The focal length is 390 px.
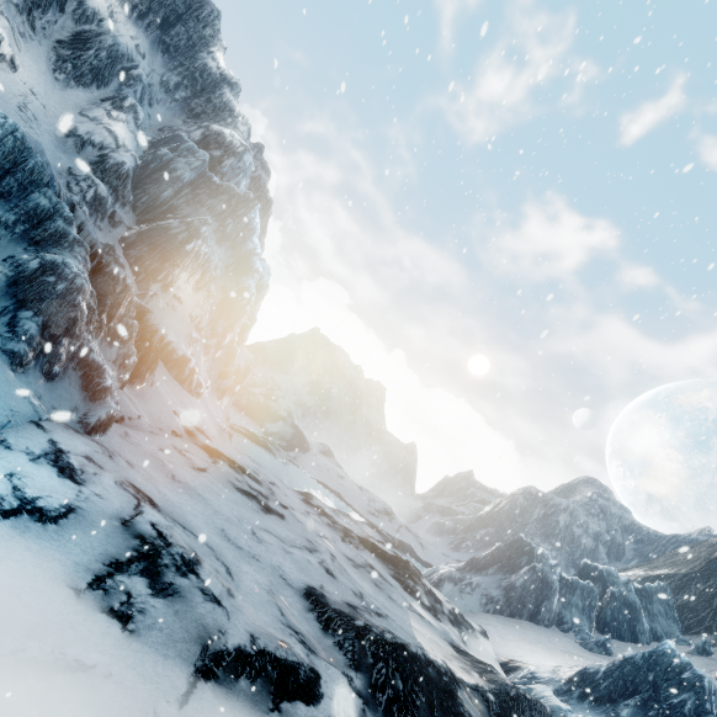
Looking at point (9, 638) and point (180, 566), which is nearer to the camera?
point (9, 638)

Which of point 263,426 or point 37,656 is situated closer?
point 37,656

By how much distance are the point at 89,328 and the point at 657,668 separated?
2643 cm

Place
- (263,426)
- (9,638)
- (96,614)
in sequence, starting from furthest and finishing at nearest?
(263,426)
(96,614)
(9,638)

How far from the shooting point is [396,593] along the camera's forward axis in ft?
57.4

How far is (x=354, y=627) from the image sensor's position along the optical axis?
9.56 m

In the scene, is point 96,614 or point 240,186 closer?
point 96,614

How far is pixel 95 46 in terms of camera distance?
897 inches

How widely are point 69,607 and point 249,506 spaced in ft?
31.6

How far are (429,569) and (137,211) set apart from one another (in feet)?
103

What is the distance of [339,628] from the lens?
9.46 meters

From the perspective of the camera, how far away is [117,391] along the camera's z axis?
13.4 metres

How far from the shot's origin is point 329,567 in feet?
44.7

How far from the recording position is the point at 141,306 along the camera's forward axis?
51.9ft

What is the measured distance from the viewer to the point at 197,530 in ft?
31.1

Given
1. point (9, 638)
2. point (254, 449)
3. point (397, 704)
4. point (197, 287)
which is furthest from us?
point (254, 449)

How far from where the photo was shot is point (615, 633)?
2865 centimetres

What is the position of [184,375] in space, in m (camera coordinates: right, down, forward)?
(-9.43, 0.94, 21.42)

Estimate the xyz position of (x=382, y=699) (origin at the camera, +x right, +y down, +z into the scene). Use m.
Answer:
(0.50, 7.02, 7.94)

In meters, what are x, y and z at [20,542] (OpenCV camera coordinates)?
(-4.69, 2.57, 5.45)

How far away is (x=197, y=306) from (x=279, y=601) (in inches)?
806

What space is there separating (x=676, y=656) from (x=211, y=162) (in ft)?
130

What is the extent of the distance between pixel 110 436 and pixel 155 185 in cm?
1915
